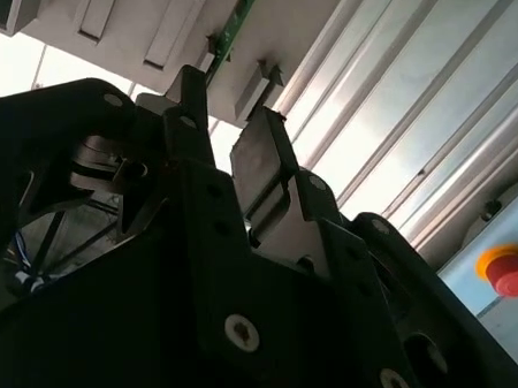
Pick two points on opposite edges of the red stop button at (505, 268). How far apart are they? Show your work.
Actual span ~ 3.7 cm
Edges: (496, 245), (517, 298)
Apparent span = sqrt((517 - 496)**2 + (298 - 245)**2) = 57 px
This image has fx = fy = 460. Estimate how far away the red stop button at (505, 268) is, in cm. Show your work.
Depth = focal length * actual span / apparent span = 460 * 3.7 / 57 = 29.9 cm
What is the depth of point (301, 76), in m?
0.30
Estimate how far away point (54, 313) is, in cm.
6.3
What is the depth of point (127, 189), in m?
0.12
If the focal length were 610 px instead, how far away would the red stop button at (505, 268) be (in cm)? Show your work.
Depth = focal length * actual span / apparent span = 610 * 3.7 / 57 = 39.6 cm
